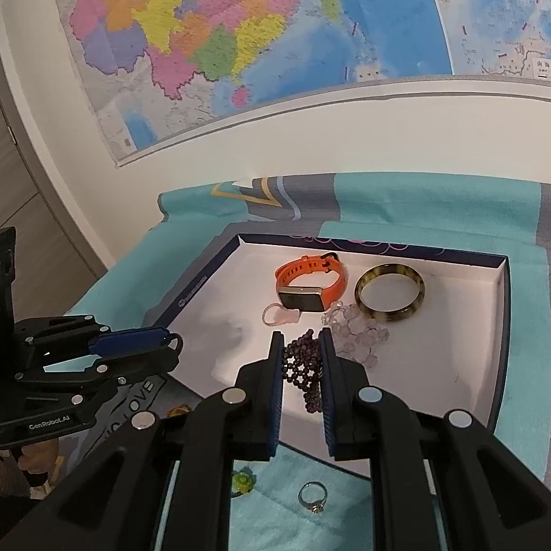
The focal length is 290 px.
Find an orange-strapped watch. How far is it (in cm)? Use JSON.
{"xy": [303, 298], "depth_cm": 25.3}
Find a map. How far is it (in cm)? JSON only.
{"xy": [186, 31], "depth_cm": 30.3}
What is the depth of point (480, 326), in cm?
19.3
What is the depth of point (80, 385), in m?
0.116
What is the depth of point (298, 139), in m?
0.364
